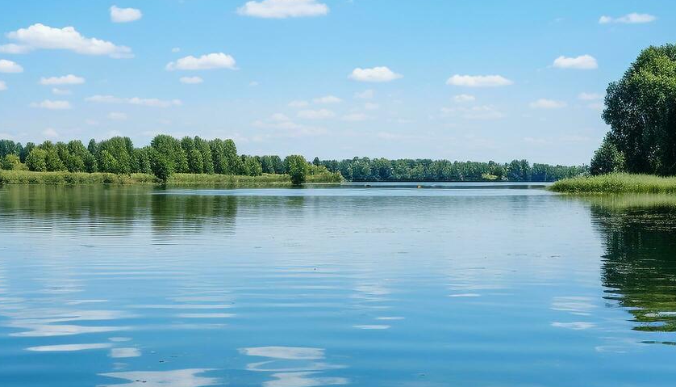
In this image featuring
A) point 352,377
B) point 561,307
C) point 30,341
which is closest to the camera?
point 352,377

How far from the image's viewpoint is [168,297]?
18911mm

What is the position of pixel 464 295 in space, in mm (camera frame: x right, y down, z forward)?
(2920, 2390, 19685)

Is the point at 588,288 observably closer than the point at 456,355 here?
No

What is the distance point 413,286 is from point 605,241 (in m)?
15.9

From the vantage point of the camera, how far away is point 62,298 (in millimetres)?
18625

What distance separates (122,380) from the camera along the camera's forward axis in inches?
435

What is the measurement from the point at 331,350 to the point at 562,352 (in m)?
3.61

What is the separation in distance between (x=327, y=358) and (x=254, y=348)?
4.45ft

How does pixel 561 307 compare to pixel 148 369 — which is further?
pixel 561 307

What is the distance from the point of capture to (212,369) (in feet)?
38.6

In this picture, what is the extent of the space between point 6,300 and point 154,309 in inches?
149

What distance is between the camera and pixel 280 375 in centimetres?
1145

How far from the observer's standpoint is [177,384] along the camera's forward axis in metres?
10.9

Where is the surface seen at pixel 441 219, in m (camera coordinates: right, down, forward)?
(6.36, 1.65, 52.46)

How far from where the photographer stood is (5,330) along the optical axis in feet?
48.4

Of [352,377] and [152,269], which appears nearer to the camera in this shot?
[352,377]

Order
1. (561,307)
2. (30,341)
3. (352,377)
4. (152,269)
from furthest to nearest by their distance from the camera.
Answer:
(152,269), (561,307), (30,341), (352,377)

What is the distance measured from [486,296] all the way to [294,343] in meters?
7.05

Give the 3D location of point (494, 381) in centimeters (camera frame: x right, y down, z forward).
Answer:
(208, 252, 1126)

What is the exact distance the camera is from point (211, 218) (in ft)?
167

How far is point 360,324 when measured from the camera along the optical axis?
1577 cm

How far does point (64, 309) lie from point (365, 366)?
7842 millimetres
